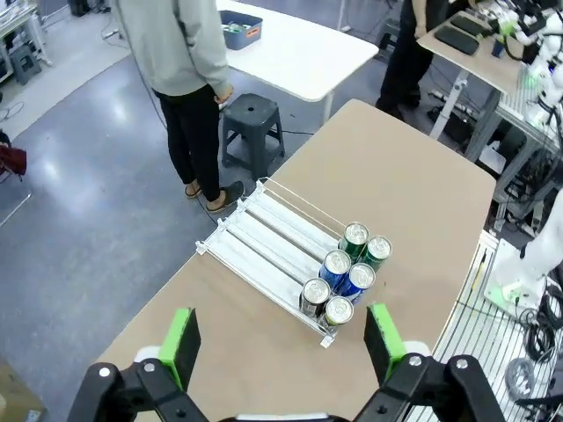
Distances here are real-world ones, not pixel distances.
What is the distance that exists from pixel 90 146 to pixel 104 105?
20.61 inches

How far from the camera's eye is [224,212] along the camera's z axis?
184.1 cm

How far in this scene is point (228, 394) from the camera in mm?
576

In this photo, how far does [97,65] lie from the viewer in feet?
9.097

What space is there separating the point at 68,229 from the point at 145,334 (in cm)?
156.1

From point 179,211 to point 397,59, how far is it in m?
1.755

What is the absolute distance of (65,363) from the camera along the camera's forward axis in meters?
1.294

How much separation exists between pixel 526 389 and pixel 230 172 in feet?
6.258

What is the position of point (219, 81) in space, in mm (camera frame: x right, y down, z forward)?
(-234, -483, 1077)

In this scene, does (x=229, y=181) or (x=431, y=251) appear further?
(x=229, y=181)

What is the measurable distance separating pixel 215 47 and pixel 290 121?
1.359 metres

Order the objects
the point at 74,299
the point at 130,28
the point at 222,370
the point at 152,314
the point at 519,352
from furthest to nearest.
1. the point at 74,299
2. the point at 130,28
3. the point at 519,352
4. the point at 152,314
5. the point at 222,370

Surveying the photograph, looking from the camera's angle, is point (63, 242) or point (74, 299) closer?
point (74, 299)

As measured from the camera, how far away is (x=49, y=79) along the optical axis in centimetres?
270.1

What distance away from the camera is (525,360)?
696 mm

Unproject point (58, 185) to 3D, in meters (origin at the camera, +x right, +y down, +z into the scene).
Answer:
(-1.656, -0.206, 1.913)

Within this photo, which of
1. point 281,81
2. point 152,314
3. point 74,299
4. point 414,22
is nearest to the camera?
point 152,314

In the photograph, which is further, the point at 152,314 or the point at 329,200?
the point at 329,200

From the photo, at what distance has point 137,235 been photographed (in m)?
1.742

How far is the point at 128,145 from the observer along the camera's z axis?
2.121 metres

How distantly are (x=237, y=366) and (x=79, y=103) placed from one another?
289.8 centimetres

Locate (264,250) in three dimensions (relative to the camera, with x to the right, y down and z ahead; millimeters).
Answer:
(-45, 88, 746)

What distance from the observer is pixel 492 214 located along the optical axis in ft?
6.022
